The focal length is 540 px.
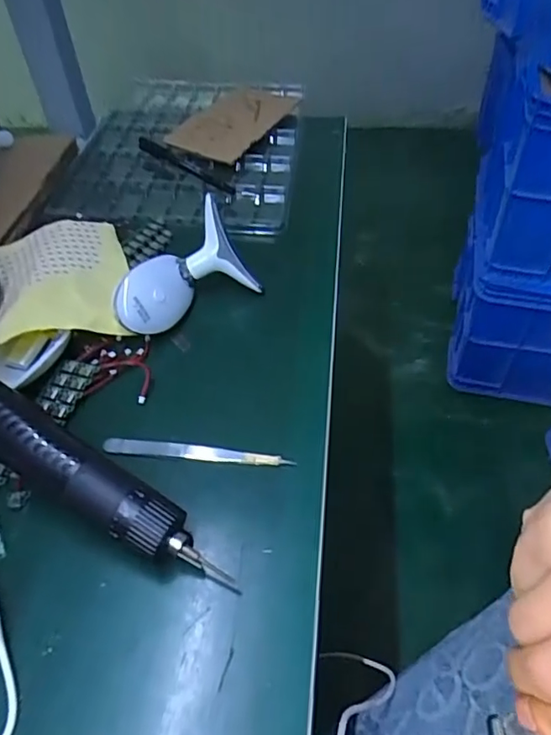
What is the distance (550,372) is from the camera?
1167 millimetres

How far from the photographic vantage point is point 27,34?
21.49 inches

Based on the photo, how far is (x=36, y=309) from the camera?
0.383 m

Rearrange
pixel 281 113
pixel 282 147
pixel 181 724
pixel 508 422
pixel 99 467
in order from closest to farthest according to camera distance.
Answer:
pixel 181 724 → pixel 99 467 → pixel 282 147 → pixel 281 113 → pixel 508 422

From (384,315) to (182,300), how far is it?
3.592ft

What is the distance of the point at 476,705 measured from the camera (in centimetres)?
36.5

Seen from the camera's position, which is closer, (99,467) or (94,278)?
(99,467)

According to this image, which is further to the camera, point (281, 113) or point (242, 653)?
point (281, 113)

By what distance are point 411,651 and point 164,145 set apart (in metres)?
1.034

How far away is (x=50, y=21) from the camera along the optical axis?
538 millimetres

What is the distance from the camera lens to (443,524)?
113.1cm

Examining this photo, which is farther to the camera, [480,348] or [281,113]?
[480,348]

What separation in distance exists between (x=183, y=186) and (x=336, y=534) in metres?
0.839

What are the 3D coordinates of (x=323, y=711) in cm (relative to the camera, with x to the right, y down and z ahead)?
(3.9, 27.5, 43.2)

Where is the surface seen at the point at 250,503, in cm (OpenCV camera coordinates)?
(-1.5, 8.5, 33.7)

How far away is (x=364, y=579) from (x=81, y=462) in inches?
37.98

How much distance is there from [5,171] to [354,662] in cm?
57.5

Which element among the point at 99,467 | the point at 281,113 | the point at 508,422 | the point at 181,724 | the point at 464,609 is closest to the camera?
the point at 181,724

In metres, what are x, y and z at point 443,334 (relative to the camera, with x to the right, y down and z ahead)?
(0.446, -0.088, 1.439)

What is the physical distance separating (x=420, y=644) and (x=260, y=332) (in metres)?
0.920

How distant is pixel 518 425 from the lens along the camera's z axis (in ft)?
4.139

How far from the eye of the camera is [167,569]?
1.012ft

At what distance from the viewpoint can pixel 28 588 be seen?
30.3 cm
